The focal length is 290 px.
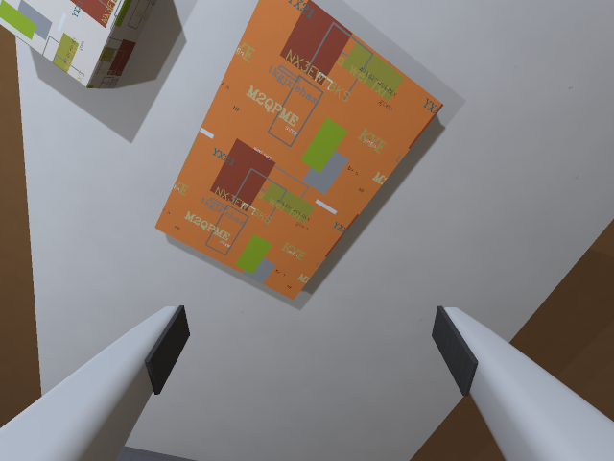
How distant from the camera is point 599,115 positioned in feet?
0.839

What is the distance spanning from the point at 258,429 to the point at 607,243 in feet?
4.122

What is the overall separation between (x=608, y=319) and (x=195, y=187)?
62.38 inches

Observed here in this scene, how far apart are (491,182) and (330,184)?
0.512 ft

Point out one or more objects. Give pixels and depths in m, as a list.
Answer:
- book (293, 146): 0.256 m

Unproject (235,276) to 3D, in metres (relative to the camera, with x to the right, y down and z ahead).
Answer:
(-0.080, 0.051, 0.331)

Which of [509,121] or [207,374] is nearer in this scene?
[509,121]

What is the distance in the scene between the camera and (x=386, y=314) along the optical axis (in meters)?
0.351

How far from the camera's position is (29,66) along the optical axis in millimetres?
247

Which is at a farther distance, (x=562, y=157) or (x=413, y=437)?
(x=413, y=437)

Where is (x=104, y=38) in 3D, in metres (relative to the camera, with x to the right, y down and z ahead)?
(-0.143, -0.135, 0.208)

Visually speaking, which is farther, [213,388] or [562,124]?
[213,388]

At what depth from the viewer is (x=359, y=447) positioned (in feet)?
1.518

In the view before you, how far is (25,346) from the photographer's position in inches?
49.10

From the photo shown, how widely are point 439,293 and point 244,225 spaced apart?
0.232 metres

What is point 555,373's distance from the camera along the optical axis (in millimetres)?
1266

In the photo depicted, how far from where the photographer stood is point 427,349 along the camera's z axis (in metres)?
0.373

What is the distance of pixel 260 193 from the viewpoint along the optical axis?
274 millimetres
